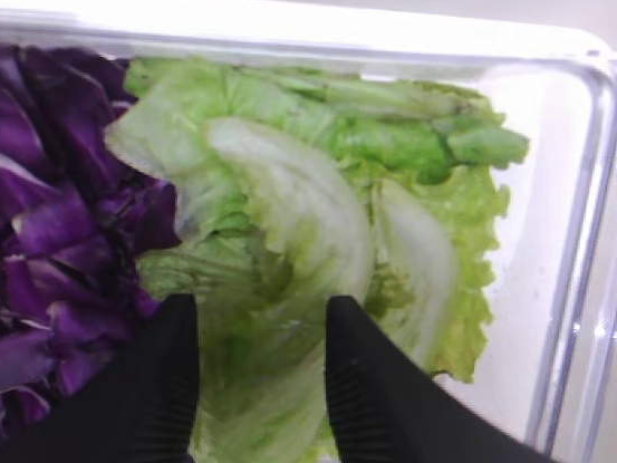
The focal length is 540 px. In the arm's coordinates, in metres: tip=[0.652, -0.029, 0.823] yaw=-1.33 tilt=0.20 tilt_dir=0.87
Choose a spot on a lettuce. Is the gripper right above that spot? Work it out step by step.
Lettuce: pixel (315, 238)
Where the gripper would land: (266, 318)
Offset right in the image ≈ 0.011 m
Offset up in the image ≈ 0.021 m
Image right, in the arm's axes = (cos(yaw), sin(yaw)) = (cos(-1.33), sin(-1.33)) = (0.238, -0.971)
Image up, in the arm's axes = (-sin(yaw), cos(yaw)) = (0.971, 0.238)
Move = offset right * image right + offset up * image up = 0.011 * (0.238, -0.971) + 0.021 * (0.971, 0.238) = (0.023, -0.006) m
Goal = tip + move = (0.652, -0.029) + (0.023, -0.006) = (0.675, -0.035) m
Distance to move = sqrt(0.023^2 + (-0.006)^2) = 0.024 m
Lined up (within 0.02 m)? 0.024 >= 0.02, so no
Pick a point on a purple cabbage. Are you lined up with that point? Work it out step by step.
Purple cabbage: pixel (10, 238)
Where the gripper would land: (266, 318)
Offset right in the image ≈ -0.068 m
Offset up in the image ≈ 0.013 m
Image right, in the arm's axes = (cos(yaw), sin(yaw)) = (cos(-1.33), sin(-1.33)) = (0.238, -0.971)
Image up, in the arm's axes = (-sin(yaw), cos(yaw)) = (0.971, 0.238)
Move = offset right * image right + offset up * image up = -0.068 * (0.238, -0.971) + 0.013 * (0.971, 0.238) = (-0.004, 0.069) m
Goal = tip + move = (0.652, -0.029) + (-0.004, 0.069) = (0.648, 0.040) m
Distance to move = sqrt((-0.004)^2 + 0.069^2) = 0.069 m
Lined up (within 0.02 m)? 0.069 >= 0.02, so no
